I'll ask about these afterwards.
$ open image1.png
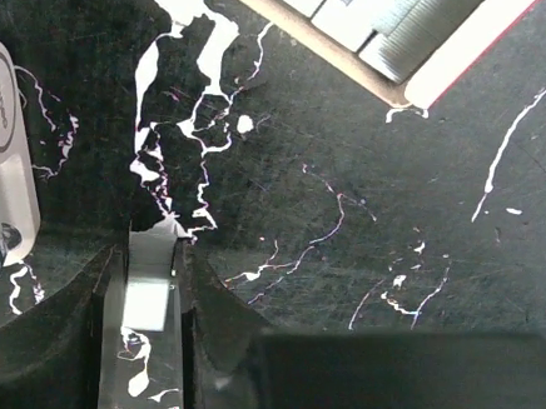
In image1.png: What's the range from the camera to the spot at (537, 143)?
6 inches
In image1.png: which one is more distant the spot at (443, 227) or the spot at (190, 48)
The spot at (443, 227)
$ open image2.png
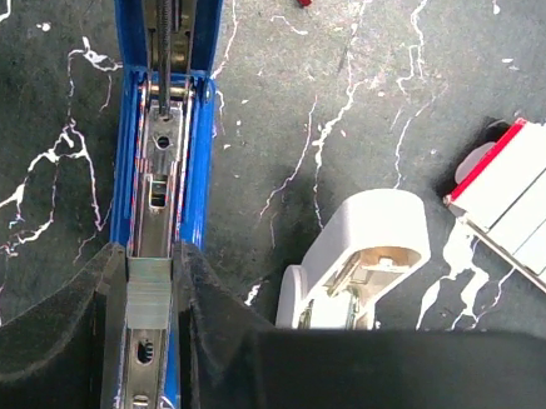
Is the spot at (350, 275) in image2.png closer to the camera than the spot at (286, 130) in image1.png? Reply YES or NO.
NO
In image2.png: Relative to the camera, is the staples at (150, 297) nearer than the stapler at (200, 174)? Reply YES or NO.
YES
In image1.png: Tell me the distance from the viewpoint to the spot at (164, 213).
6 inches
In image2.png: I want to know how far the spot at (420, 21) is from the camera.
8 inches
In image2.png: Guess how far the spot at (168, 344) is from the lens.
7 inches
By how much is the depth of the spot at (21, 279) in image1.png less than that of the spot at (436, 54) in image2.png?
2 inches
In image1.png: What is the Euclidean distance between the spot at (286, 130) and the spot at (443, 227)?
2 inches
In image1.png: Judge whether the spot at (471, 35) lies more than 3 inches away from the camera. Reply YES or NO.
YES
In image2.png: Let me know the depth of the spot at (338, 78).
8 inches
